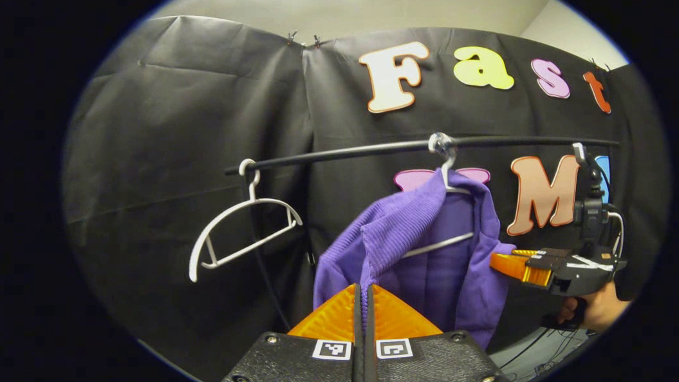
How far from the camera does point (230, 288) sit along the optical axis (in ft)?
1.438

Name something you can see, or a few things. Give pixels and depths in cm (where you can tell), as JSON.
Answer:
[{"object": "purple knit garment", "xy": [423, 257]}, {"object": "black rail", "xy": [351, 153], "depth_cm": 31.6}, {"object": "black cloth wall", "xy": [178, 147]}, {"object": "empty white hanger", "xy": [241, 232]}]

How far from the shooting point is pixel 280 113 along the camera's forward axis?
632mm

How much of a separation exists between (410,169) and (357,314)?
59.9 centimetres

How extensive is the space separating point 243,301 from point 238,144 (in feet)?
1.631

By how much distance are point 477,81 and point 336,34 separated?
2.239 ft

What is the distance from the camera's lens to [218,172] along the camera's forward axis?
45.8 cm

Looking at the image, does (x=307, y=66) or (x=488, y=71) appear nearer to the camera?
(x=488, y=71)

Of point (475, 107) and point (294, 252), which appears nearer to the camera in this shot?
point (475, 107)

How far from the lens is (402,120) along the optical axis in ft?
2.030

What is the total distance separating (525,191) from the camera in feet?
1.456

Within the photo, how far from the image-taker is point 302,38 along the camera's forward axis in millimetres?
720

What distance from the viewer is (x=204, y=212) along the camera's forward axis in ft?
1.373

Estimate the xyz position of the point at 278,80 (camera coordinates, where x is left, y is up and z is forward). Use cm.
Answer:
(23.3, 44.5, 62.2)

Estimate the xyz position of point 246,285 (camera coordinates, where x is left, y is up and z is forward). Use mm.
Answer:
(270, -299, 483)

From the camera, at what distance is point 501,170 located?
1.591 ft

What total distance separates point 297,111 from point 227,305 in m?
0.745

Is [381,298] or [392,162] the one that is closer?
[381,298]
